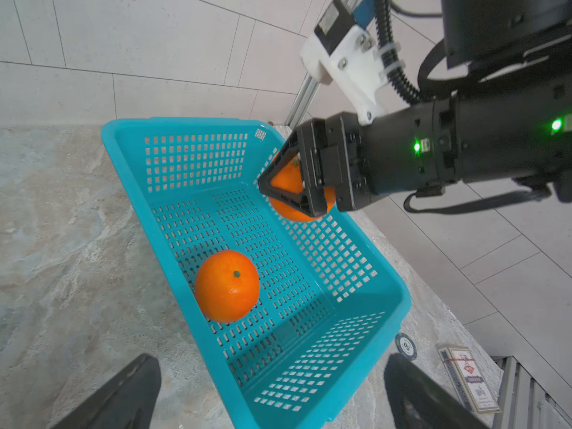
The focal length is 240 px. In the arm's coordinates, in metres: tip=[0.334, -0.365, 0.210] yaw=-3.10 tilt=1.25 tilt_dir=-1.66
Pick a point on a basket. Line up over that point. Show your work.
Basket: pixel (290, 361)
Spot straight below the gripper: (191, 422)
Offset right in the picture ≈ 0.101 m
Offset up in the picture ≈ 0.058 m
Picture right, in the arm's axes = (cos(yaw), sin(yaw)) = (cos(-3.10), sin(-3.10)) = (-0.999, -0.042)
Picture up, in the arm's axes = (-sin(yaw), cos(yaw)) = (0.042, -0.999)
Move = offset right · picture right + offset up · picture up = 0.101 · (-0.999, -0.042) + 0.058 · (0.042, -0.999) = (-0.098, -0.062) m
Goal = tip + move = (0.334, -0.365) + (-0.098, -0.062) = (0.236, -0.427) m
Distance to move = √((-0.098)² + (-0.062)²) = 0.116 m
Lined up already (within 0.02 m)? 0.116 ≥ 0.02, so no
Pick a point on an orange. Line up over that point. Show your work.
Orange: pixel (228, 280)
Spot straight below the gripper: (191, 422)
Offset right in the picture ≈ 0.003 m
Offset up in the picture ≈ 0.107 m
Picture right, in the arm's axes = (cos(yaw), sin(yaw)) = (cos(-3.10), sin(-3.10)) = (-0.999, -0.042)
Picture up, in the arm's axes = (-sin(yaw), cos(yaw)) = (0.042, -0.999)
Move = offset right · picture right + offset up · picture up = 0.003 · (-0.999, -0.042) + 0.107 · (0.042, -0.999) = (0.001, -0.107) m
Goal = tip + move = (0.334, -0.365) + (0.001, -0.107) = (0.335, -0.472) m
Distance to move = √(0.001² + (-0.107)²) = 0.107 m
Lined up already (within 0.02 m)? 0.107 ≥ 0.02, so no
